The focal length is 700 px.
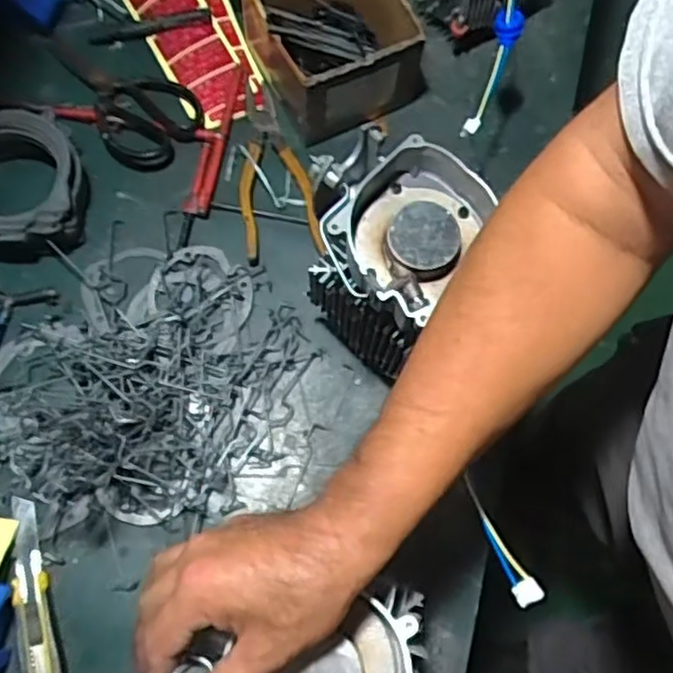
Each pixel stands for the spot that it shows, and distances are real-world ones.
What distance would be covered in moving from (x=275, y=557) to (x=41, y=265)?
1.481ft

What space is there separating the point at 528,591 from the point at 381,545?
0.551 ft

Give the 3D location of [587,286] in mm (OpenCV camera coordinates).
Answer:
(123, -24, 341)

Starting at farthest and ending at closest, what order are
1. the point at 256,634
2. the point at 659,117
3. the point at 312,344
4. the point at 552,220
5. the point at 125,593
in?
the point at 312,344 > the point at 125,593 > the point at 256,634 > the point at 552,220 > the point at 659,117

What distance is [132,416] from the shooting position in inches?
24.22

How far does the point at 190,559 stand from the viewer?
38.2 centimetres

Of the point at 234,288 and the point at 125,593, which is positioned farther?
the point at 234,288

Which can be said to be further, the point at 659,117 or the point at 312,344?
the point at 312,344

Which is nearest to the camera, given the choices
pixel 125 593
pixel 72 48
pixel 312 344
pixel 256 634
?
pixel 256 634

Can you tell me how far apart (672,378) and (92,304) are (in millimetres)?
520

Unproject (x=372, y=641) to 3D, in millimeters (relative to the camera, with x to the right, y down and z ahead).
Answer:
(22, 191, 437)

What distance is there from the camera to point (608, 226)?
325 millimetres

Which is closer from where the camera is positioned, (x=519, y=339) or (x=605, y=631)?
(x=519, y=339)

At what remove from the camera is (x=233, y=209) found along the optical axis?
0.710 metres

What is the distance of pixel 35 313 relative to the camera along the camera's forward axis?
0.667 meters

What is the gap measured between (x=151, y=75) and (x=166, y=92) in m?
0.030

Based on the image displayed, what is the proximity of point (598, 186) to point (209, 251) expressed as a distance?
1.475 ft

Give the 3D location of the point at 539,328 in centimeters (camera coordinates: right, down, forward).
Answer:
(10.0, -0.4, 34.6)

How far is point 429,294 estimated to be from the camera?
0.509 m

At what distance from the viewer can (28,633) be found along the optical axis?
1.890 ft

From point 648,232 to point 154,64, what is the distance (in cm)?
60.4

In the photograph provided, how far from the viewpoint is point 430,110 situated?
0.757m

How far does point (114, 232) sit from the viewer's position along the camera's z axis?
701mm
